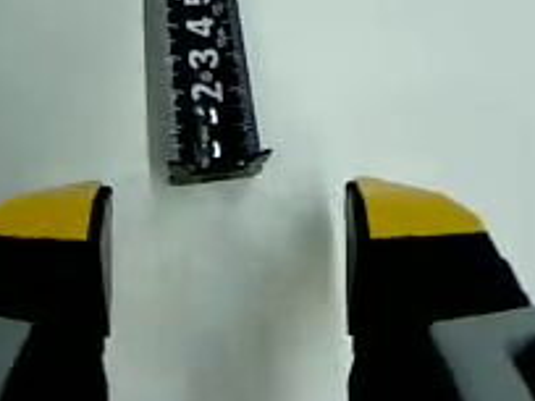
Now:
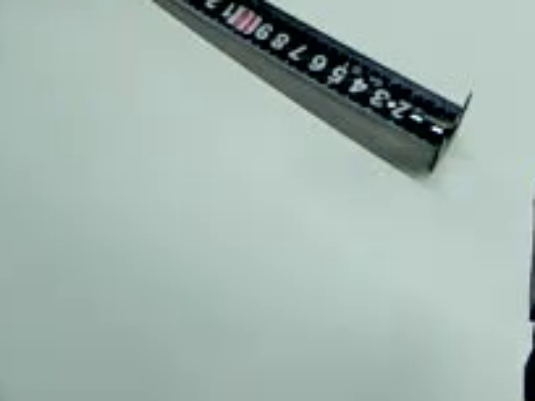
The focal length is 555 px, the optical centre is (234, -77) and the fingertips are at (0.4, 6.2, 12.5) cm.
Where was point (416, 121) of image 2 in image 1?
[206, 121]
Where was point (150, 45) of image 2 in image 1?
out of view
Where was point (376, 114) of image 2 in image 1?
[176, 72]
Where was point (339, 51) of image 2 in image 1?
out of view
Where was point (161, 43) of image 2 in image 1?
out of view
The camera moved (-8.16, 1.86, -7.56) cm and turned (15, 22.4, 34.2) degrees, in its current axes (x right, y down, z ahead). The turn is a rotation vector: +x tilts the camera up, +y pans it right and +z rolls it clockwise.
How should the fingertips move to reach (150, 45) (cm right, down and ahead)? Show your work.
Same point in image 1: out of view, so can't triangulate
Depth by eye: about 24.6 cm
Right of the camera: about -3.8 cm
Down from the camera: about 5.6 cm
Offset = (right, down, depth) - fingertips = (-3.8, 5.6, 24.6) - (0.4, 6.2, 12.5) = (-4.2, -0.6, 12.1) cm
Between the fingers? no
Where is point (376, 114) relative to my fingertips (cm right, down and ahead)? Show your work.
Same point in image 1: (176, 72)
Lens distortion: significant, but it mostly cancels in the depth
Corrected for the turn = (176, 72) rotated by (-15, -22.4, -34.2) degrees = (97, 341)
Shift in x = 97 - 376 = -279 px
Pixels from centre = 97 - 234 = -137 px
Depth = (focal length * move right - pixels from centre * move ahead) / shift = (555 * (-8.16) - (-137) * (-7.56)) / (-279) = (-4528.8 - 1035.72) / (-279) = -5564.52 / (-279) = 19.9 cm
Right of the camera: about 5.5 cm
Down from the camera: about 7.3 cm
Offset = (right, down, depth) - fingertips = (5.5, 7.3, 19.9) - (0.4, 6.2, 12.5) = (5.1, 1.1, 7.4) cm
Between the fingers? no
